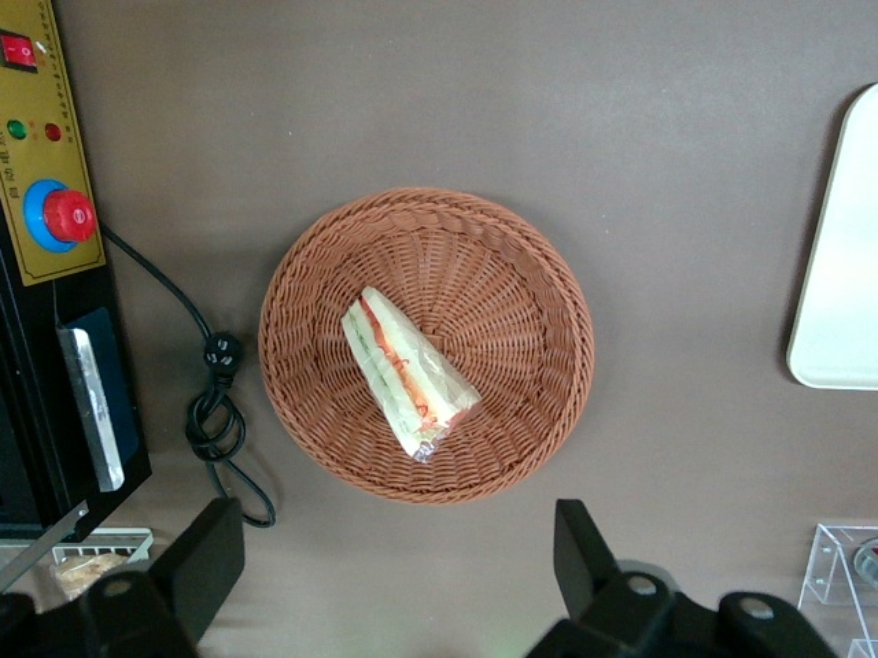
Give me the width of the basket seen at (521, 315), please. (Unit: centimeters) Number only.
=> 29.3
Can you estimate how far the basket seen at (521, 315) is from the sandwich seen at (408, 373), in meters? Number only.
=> 0.128
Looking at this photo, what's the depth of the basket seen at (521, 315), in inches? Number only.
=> 19.2
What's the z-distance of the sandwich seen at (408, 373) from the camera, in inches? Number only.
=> 16.8
